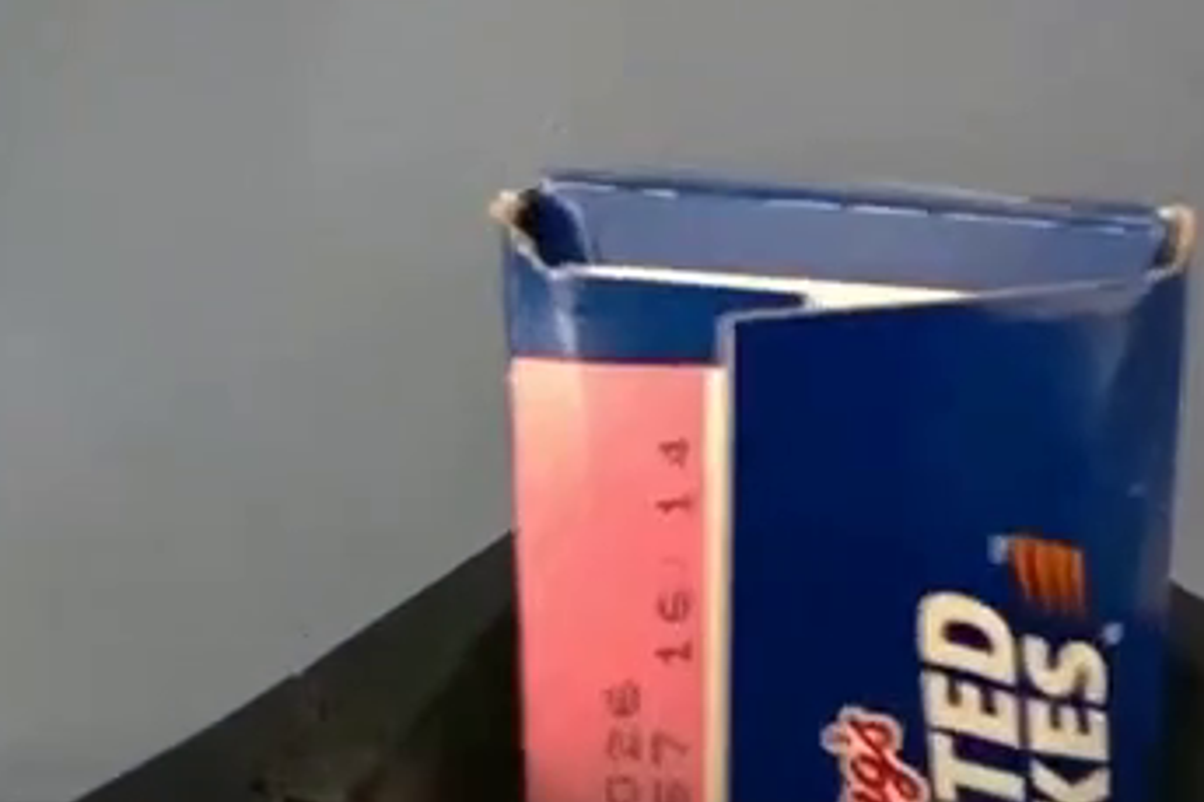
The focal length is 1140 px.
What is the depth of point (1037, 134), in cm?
18.0
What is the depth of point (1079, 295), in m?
0.063
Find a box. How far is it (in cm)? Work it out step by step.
Location: (845, 383)
Edges: (519, 588), (1167, 588)
Apparent size = 1167 − 519 = 648 px
Actual size ≈ 3.9 cm
Depth = focal length × actual size ÷ apparent size = 1140 × 3.9 ÷ 648 = 6.9 cm
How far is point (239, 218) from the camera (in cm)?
17.4
